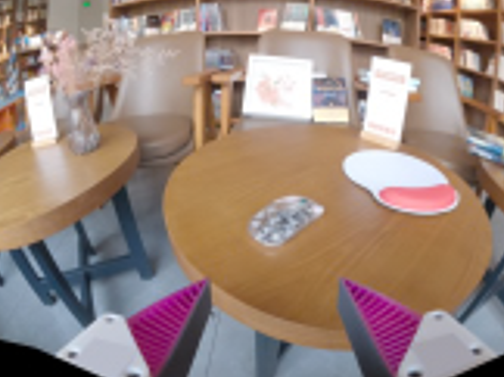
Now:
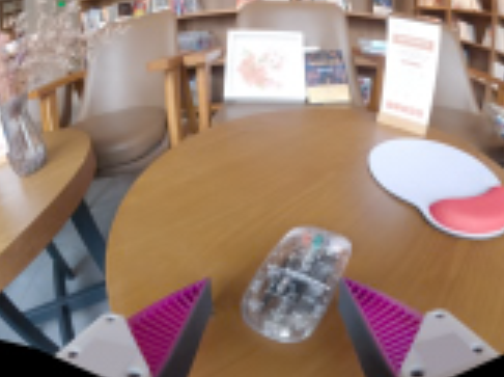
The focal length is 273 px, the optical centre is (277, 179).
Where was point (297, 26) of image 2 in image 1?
[308, 54]
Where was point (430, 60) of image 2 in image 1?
[403, 91]
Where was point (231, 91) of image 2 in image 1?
[249, 107]
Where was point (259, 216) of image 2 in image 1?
[265, 187]
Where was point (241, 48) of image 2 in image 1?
[259, 71]
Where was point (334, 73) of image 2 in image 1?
[337, 97]
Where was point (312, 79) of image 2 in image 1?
[318, 102]
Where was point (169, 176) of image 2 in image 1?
[205, 162]
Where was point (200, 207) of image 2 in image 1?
[227, 180]
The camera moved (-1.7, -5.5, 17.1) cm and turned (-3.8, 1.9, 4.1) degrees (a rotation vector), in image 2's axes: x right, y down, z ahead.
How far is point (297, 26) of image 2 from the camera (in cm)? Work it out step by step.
Match in image 1: (308, 54)
Lens distortion: too large to triangulate
Depth ≈ 98.2 cm
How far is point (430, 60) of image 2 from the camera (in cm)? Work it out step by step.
Match in image 1: (403, 91)
Lens distortion: too large to triangulate
Depth ≈ 41.4 cm
